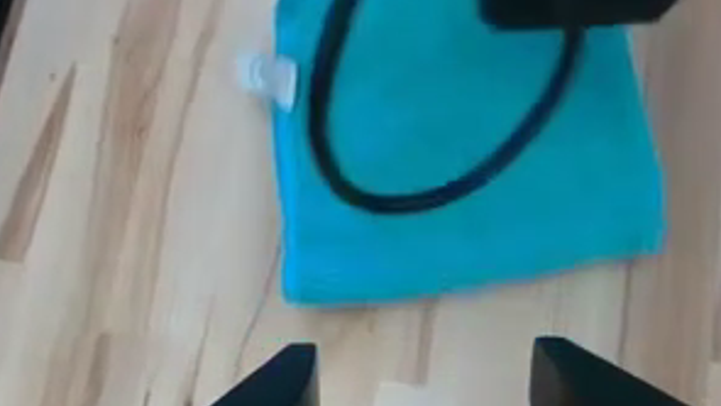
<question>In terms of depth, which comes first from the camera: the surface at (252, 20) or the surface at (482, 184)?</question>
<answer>the surface at (482, 184)</answer>
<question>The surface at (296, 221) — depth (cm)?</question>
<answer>34.7 centimeters</answer>
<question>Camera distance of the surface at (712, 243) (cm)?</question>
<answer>32.9 centimeters</answer>
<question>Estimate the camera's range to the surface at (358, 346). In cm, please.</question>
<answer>33.9 centimeters</answer>
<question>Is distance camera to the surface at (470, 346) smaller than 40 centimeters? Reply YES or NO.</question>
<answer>YES</answer>
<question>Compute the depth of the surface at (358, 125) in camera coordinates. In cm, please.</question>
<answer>36.3 centimeters</answer>
